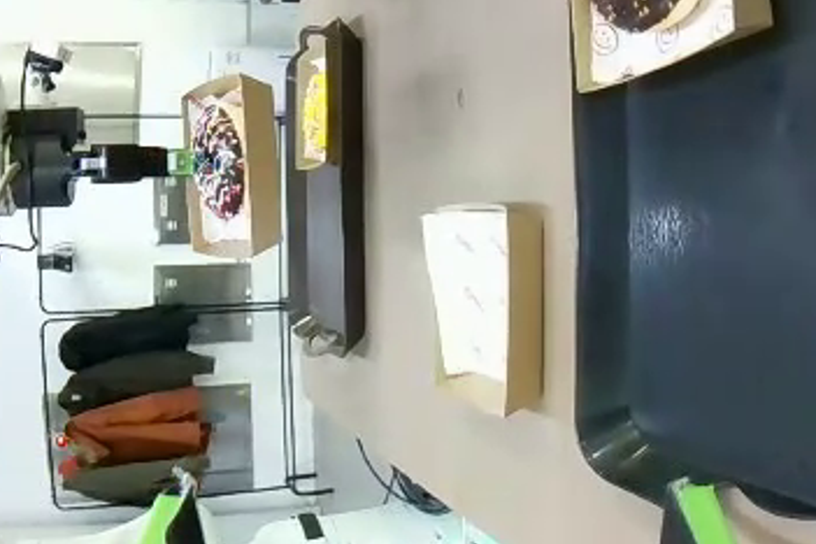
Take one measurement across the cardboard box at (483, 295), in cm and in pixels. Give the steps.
Actual size ≈ 15.0 cm
Endpoints: (483, 205), (483, 410)
Size in the image = 410 − 205 = 205 px
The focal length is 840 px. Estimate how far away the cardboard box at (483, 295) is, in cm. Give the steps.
Depth = focal length × actual size / size in the image = 840 × 15.0 / 205 = 61.5 cm
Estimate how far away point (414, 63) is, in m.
0.774
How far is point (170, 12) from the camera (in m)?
3.983
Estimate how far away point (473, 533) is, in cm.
102.7
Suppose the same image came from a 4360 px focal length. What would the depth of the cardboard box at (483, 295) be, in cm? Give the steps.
Depth = focal length × actual size / size in the image = 4360 × 15.0 / 205 = 319.0 cm
